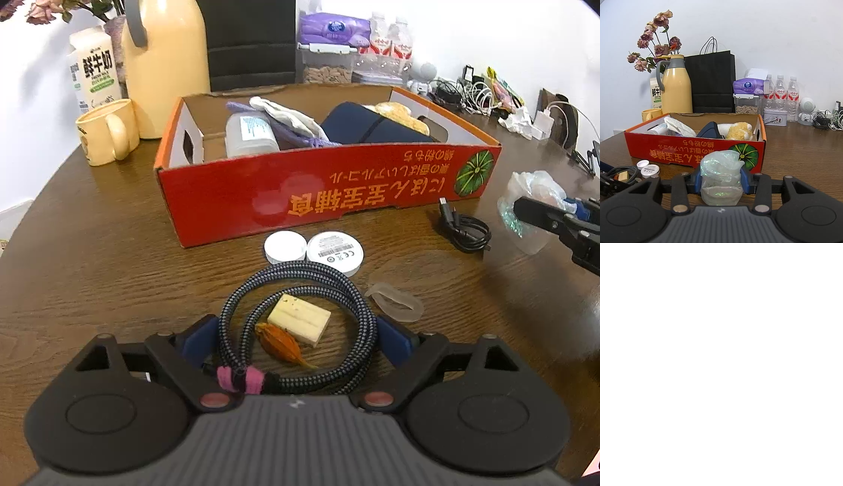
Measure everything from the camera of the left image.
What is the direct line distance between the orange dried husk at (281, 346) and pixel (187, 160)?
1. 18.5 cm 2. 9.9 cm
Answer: 1
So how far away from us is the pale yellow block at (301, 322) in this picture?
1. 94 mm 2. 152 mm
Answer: 2
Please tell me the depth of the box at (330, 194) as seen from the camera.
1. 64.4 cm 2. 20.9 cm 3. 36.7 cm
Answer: 2
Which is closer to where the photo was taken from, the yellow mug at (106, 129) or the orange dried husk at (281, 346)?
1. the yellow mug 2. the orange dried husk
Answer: 2
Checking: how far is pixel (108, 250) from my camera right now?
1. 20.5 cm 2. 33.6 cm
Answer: 1
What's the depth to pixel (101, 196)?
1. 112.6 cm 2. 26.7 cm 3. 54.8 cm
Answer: 2
